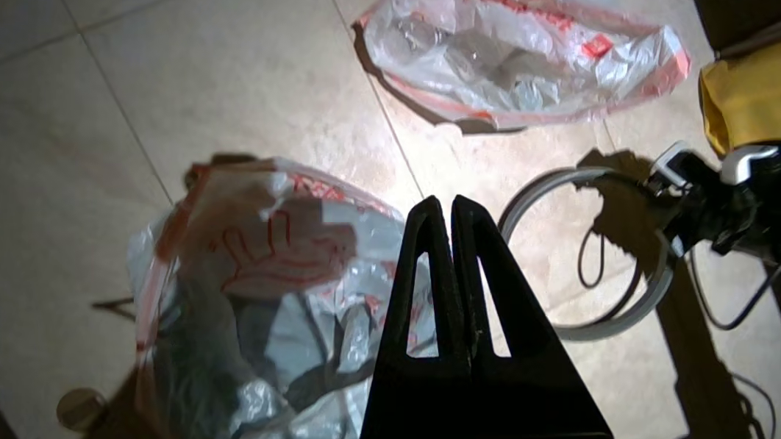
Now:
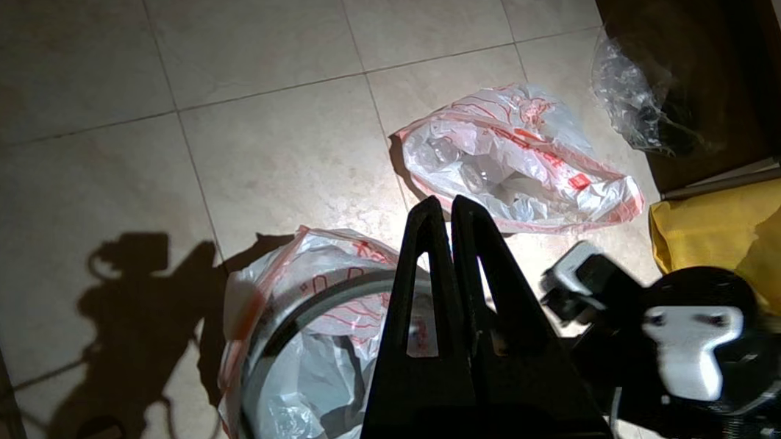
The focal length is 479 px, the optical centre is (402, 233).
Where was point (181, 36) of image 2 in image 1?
out of view
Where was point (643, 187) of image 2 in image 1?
[690, 45]
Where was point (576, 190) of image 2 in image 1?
[594, 58]
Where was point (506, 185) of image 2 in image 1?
[506, 67]
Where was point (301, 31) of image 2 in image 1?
out of view
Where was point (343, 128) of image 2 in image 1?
[290, 22]
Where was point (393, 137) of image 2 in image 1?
[355, 25]
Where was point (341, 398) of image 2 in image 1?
[315, 356]
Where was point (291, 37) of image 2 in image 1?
out of view
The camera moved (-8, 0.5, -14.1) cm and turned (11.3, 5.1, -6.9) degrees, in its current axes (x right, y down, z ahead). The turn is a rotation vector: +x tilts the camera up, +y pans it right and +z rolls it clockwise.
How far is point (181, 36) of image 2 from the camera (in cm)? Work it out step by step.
In image 1: out of view, so can't triangulate
Depth ≈ 75.6 cm
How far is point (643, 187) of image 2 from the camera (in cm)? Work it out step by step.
In image 1: (690, 45)
Lens distortion: small
Corrected for the turn = (690, 45) rotated by (-11.3, -5.1, 6.9) degrees = (636, 183)
Parallax in x = 636 − 643 = -7 px, too small to triangulate
Depth ≈ 96.0 cm
